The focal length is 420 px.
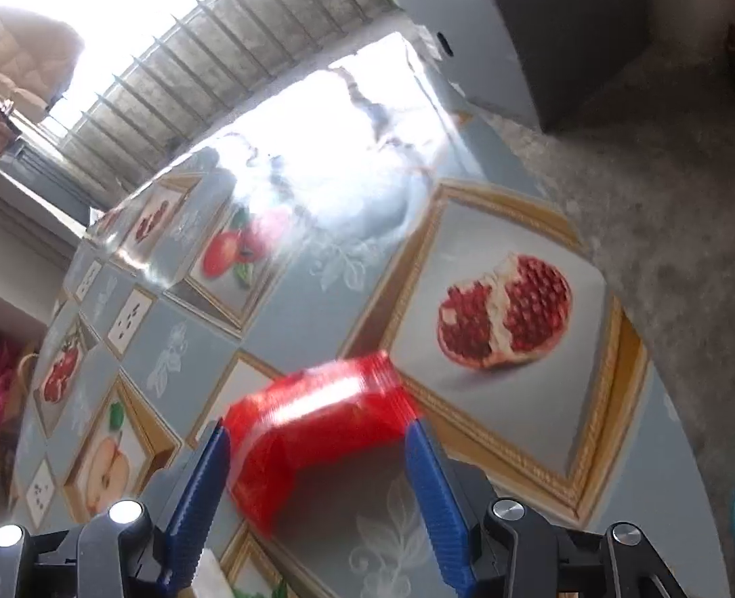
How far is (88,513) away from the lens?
0.769 feet

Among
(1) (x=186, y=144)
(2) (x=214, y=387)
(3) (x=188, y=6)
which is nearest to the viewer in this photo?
(2) (x=214, y=387)

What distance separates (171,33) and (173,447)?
7.005ft

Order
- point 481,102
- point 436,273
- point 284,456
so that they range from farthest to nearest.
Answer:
point 481,102 → point 436,273 → point 284,456

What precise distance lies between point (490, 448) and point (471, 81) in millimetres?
997

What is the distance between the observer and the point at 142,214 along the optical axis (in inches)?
18.16

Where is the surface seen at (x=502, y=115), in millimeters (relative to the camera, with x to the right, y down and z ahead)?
(343, -454, 927)

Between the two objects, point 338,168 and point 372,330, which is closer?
point 372,330

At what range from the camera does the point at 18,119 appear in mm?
1179

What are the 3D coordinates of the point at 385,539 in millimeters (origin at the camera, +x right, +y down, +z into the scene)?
(9, 92, 143)

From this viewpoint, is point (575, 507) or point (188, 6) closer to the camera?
point (575, 507)

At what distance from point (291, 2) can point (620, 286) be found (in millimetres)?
1922

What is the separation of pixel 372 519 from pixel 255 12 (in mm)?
2176

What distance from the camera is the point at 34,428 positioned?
1.142ft

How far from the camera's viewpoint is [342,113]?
1.066ft

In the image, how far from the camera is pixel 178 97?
1.869 metres

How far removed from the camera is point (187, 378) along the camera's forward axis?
250mm

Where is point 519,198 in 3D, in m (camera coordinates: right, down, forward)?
(0.078, -0.051, 0.199)

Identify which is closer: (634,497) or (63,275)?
(634,497)

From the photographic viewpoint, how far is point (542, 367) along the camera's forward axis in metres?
0.150

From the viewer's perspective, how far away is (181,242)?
0.355 metres

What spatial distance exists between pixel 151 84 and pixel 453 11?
5.699 ft

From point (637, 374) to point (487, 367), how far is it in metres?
0.062
